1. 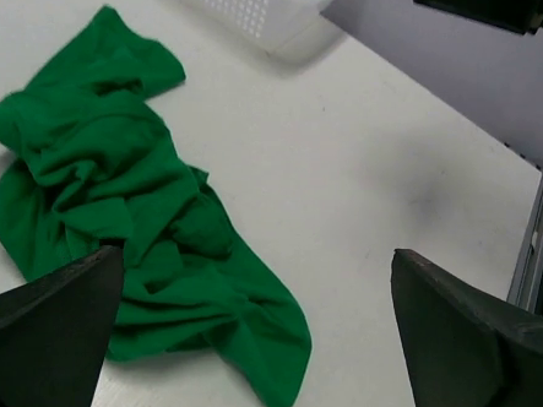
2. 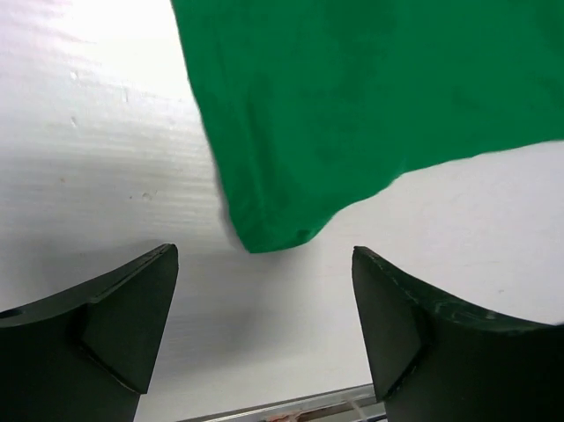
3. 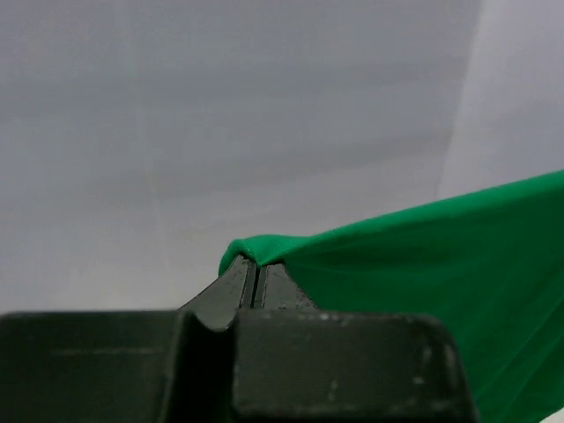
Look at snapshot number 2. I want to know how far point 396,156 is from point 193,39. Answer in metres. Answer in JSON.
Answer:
{"answer_m": 0.125}
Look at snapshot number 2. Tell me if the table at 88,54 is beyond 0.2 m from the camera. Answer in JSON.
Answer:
{"answer": false}
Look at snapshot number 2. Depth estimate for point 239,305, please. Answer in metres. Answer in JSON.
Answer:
{"answer_m": 0.190}
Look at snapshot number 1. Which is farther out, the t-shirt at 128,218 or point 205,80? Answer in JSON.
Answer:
{"answer": "point 205,80"}
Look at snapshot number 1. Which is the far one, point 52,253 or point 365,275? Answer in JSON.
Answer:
{"answer": "point 365,275"}
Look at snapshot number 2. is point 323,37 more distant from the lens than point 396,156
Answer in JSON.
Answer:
{"answer": false}
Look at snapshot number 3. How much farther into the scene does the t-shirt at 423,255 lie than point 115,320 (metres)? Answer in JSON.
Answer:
{"answer_m": 0.145}
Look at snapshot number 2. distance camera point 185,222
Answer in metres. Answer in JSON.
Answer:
{"answer_m": 0.166}
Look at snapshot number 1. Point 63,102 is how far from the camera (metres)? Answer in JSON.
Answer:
{"answer_m": 0.376}
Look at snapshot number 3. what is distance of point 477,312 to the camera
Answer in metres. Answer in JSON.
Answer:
{"answer_m": 0.196}
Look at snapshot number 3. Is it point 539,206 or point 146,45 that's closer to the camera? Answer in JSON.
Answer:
{"answer": "point 539,206"}
